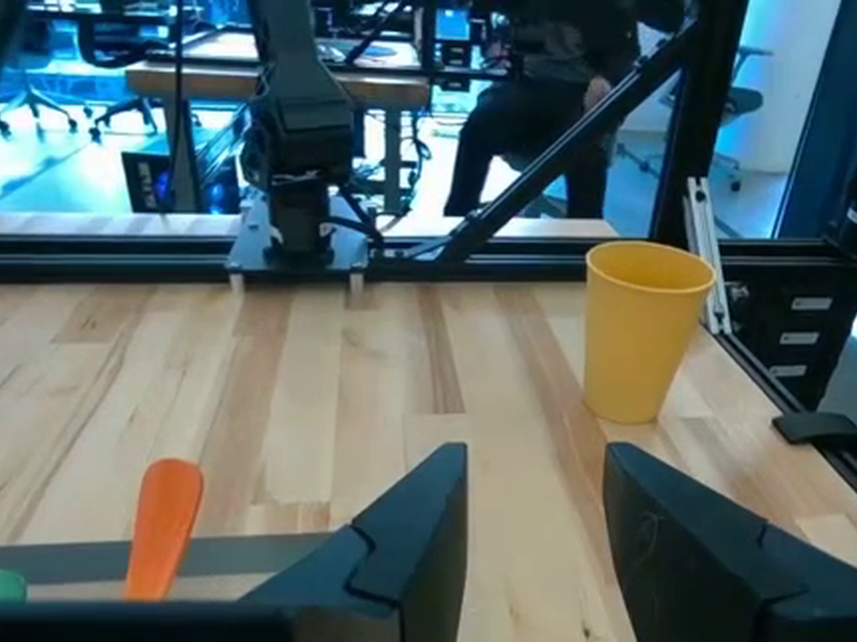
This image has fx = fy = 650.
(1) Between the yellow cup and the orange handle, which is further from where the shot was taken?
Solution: The yellow cup
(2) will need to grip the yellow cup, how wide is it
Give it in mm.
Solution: 69 mm
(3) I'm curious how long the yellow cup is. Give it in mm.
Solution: 123 mm
